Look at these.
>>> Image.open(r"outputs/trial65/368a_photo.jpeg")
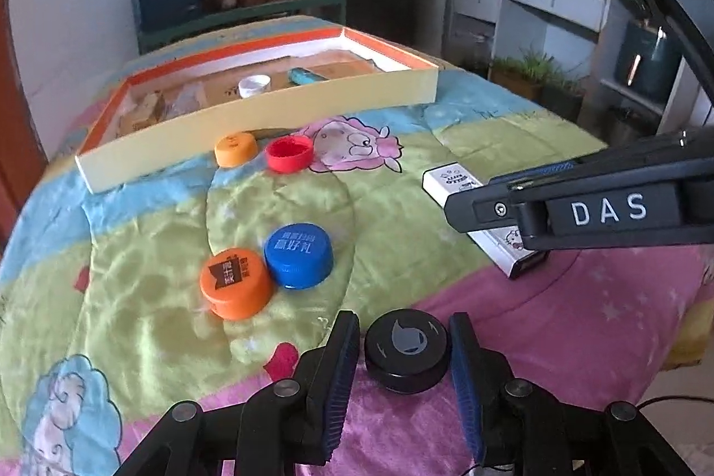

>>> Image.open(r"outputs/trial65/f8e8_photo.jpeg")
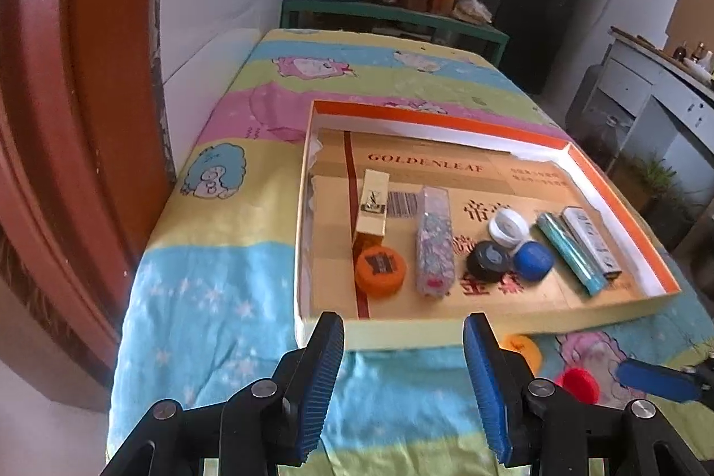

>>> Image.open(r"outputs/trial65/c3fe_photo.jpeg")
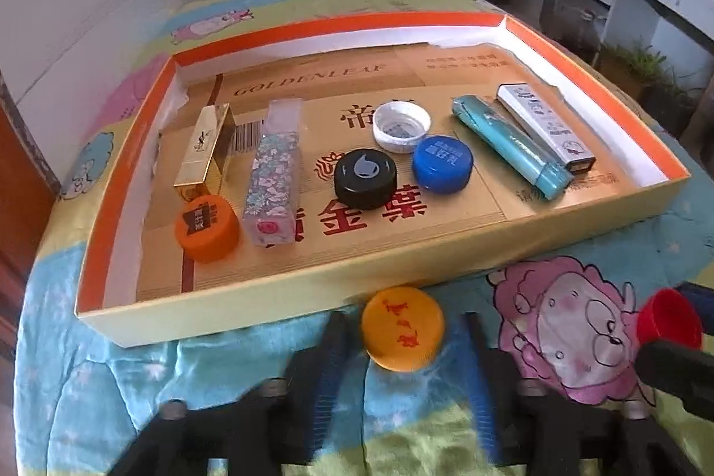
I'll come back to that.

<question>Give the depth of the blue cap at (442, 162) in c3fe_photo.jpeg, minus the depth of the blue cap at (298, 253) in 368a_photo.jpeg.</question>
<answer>0.9 in.</answer>
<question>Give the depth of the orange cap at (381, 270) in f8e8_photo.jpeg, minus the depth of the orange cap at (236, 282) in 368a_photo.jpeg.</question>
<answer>3.0 in.</answer>
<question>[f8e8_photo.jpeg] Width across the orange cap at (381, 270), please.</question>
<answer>1.2 in.</answer>
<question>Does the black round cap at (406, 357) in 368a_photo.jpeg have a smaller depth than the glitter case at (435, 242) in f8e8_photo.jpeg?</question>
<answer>Yes.</answer>
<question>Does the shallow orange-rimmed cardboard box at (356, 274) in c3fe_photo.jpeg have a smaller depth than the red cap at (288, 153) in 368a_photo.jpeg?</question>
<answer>Yes.</answer>
